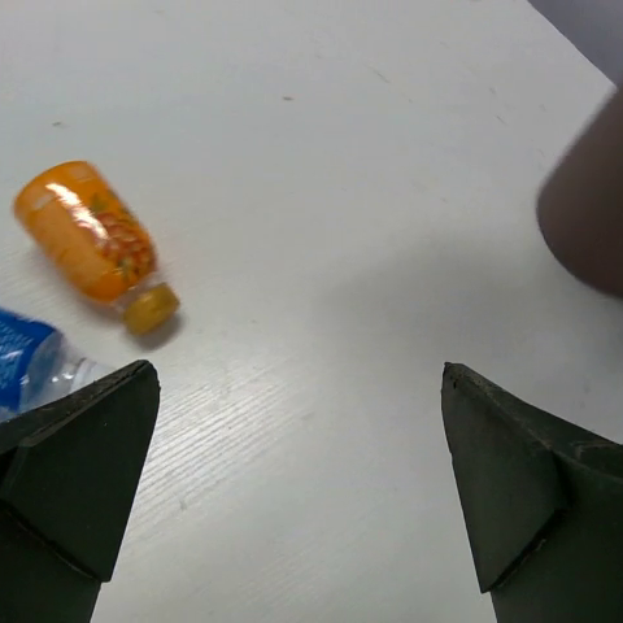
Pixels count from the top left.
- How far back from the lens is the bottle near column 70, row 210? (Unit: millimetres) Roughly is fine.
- 322 mm.
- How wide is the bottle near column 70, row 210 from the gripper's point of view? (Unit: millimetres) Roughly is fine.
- 58 mm.
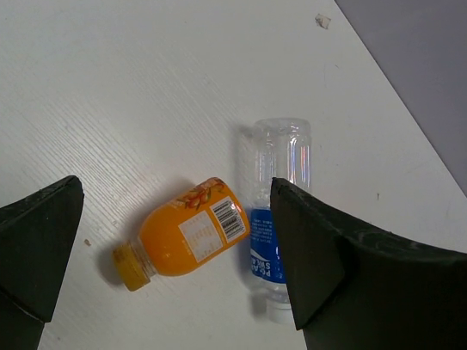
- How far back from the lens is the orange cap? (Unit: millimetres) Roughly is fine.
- 278 mm.
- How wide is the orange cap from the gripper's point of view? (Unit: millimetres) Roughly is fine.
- 19 mm.
